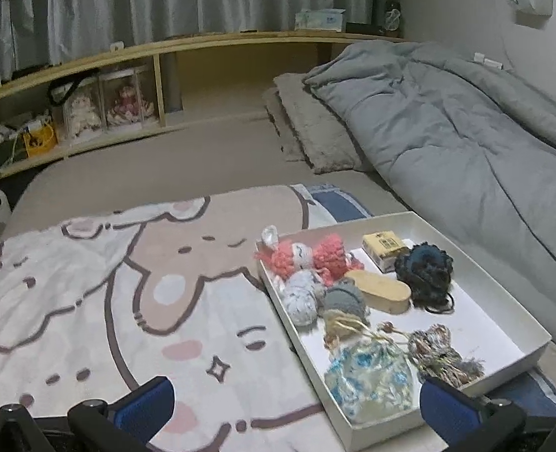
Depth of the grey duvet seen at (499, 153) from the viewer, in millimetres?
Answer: 620 mm.
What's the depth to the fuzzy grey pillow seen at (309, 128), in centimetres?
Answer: 91.7 cm.
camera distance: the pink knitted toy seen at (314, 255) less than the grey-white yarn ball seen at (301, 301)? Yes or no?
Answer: No.
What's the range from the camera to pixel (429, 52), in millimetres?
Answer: 937 mm.
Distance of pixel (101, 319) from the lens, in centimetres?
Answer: 43.6 cm.
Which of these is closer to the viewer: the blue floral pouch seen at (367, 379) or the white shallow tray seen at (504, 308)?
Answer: The blue floral pouch.
